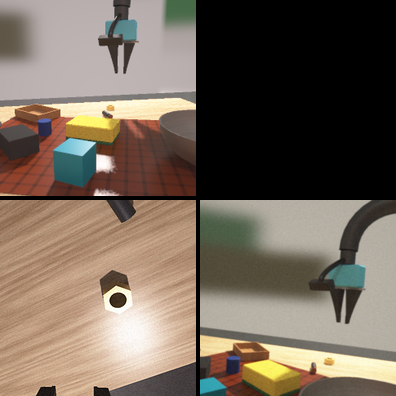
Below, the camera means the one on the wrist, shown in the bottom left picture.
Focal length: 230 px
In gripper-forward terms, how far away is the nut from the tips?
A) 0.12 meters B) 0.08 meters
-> A)
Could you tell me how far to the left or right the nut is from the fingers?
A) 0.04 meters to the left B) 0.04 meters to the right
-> B)
